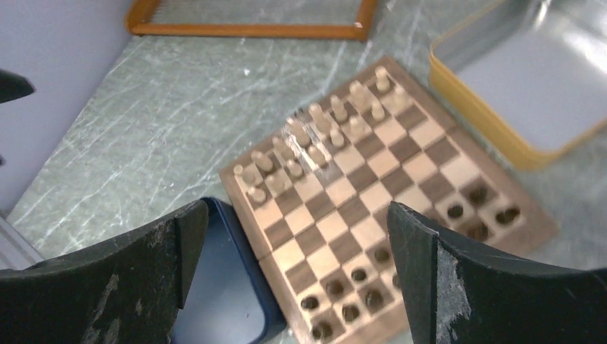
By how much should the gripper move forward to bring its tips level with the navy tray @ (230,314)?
1.2 inches.

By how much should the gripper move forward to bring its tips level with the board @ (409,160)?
6.4 inches.

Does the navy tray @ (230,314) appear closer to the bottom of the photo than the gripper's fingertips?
Yes.

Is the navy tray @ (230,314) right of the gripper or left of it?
Left.

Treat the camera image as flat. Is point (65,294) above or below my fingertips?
Below.

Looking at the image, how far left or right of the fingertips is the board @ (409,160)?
Right: 4.9 inches.

